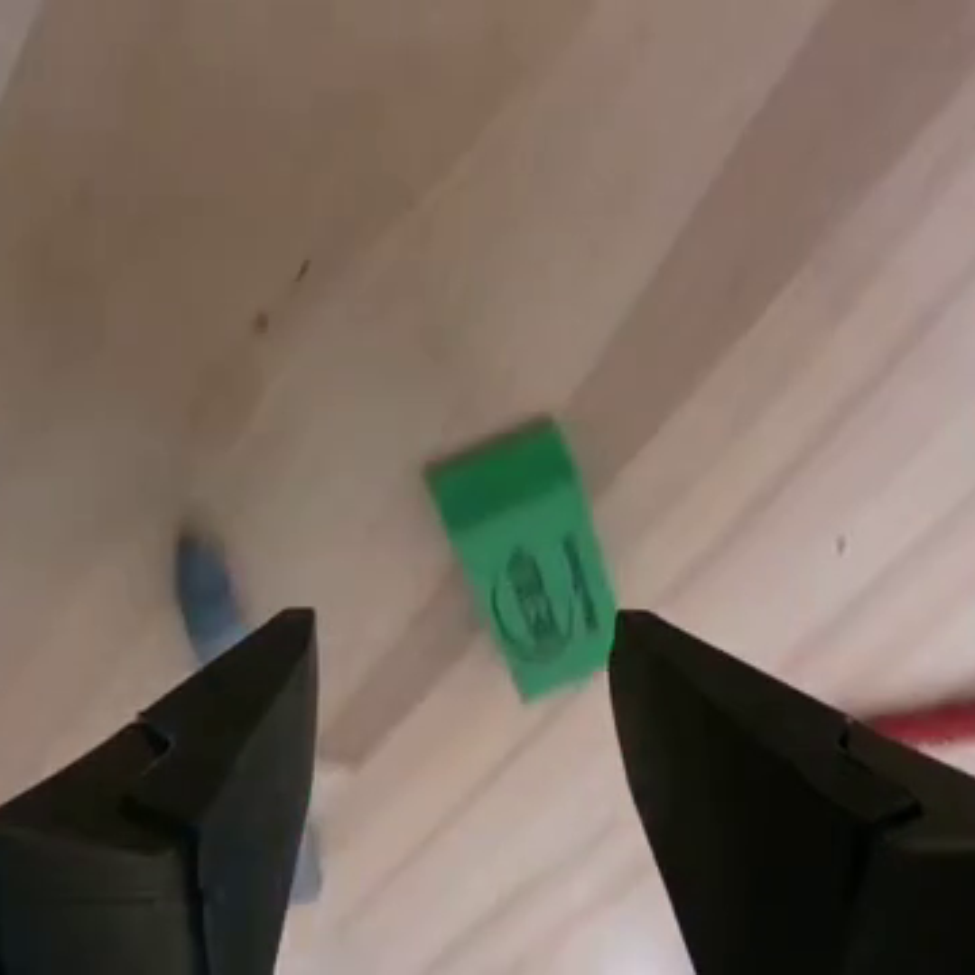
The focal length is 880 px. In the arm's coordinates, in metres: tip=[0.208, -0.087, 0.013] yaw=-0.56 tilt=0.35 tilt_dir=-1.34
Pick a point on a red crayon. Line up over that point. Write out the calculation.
Red crayon: pixel (962, 719)
Going straight down, the gripper lands at: (423, 531)
Offset right in the picture ≈ 0.124 m
Offset up in the picture ≈ -0.074 m
Picture right, in the arm's axes = (cos(yaw), sin(yaw)) = (cos(-0.56), sin(-0.56)) = (0.847, -0.531)
Picture up, in the arm's axes = (-sin(yaw), cos(yaw)) = (0.531, 0.847)
Move = offset right * picture right + offset up * picture up = 0.124 * (0.847, -0.531) + (-0.074) * (0.531, 0.847) = (0.066, -0.129) m
Target = tip + move = (0.208, -0.087) + (0.066, -0.129) = (0.274, -0.216) m
Distance to move = sqrt(0.066^2 + (-0.129)^2) = 0.145 m
Lined up already (within 0.02 m)? 0.145 >= 0.02, so no
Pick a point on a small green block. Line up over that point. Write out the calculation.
Small green block: pixel (521, 564)
Going straight down, the gripper lands at: (423, 531)
Offset right in the picture ≈ 0.013 m
Offset up in the picture ≈ -0.006 m
Picture right, in the arm's axes = (cos(yaw), sin(yaw)) = (cos(-0.56), sin(-0.56)) = (0.847, -0.531)
Picture up, in the arm's axes = (-sin(yaw), cos(yaw)) = (0.531, 0.847)
Move = offset right * picture right + offset up * picture up = 0.013 * (0.847, -0.531) + (-0.006) * (0.531, 0.847) = (0.008, -0.012) m
Target = tip + move = (0.208, -0.087) + (0.008, -0.012) = (0.216, -0.099) m
Distance to move = sqrt(0.008^2 + (-0.012)^2) = 0.014 m
Lined up already (within 0.02 m)? 0.014 < 0.02, so yes
